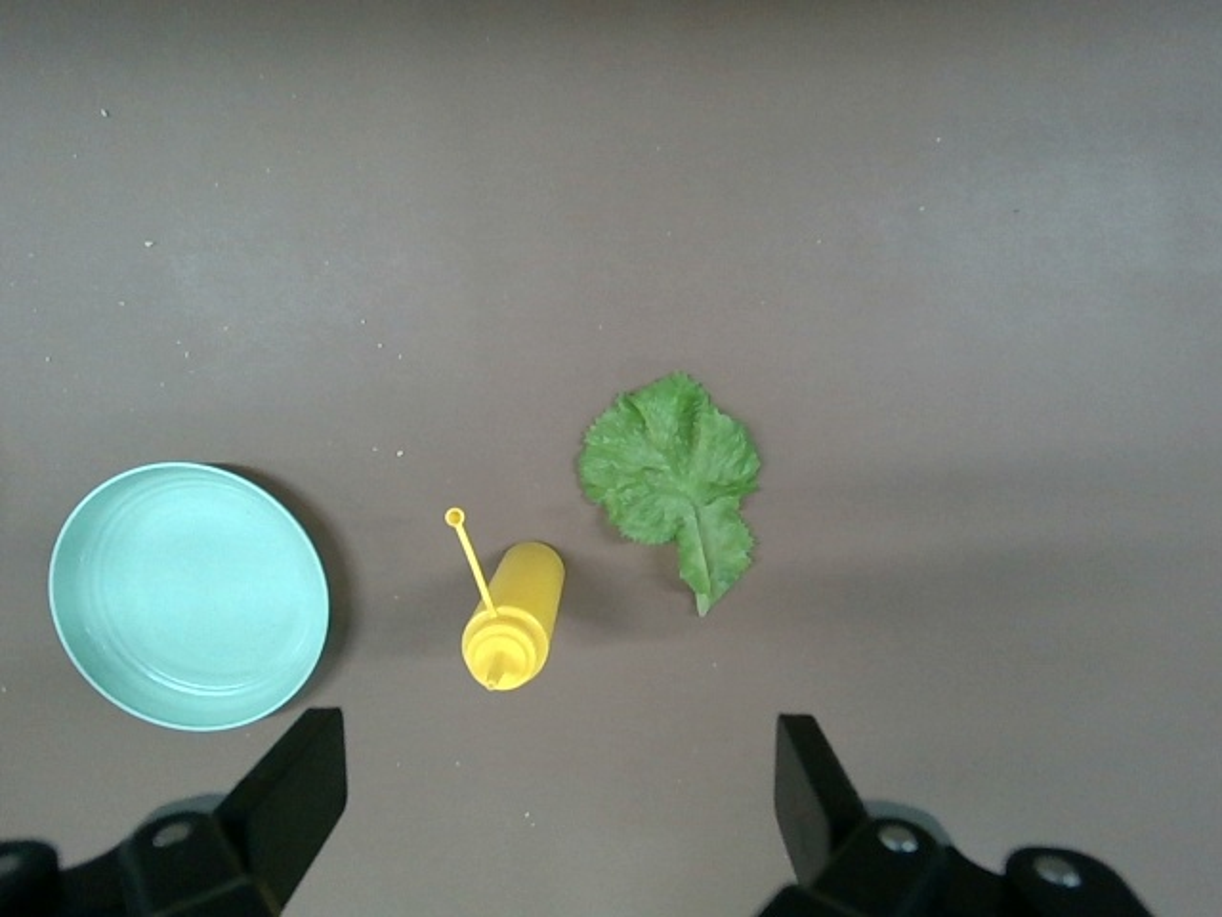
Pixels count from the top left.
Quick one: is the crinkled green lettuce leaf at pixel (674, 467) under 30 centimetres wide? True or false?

true

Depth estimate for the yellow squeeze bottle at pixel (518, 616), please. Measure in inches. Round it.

around 16 inches

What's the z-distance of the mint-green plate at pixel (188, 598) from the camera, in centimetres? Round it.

around 54 centimetres

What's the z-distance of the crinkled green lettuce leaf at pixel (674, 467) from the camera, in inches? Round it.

around 21 inches

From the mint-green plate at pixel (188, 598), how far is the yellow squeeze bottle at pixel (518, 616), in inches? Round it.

around 12 inches

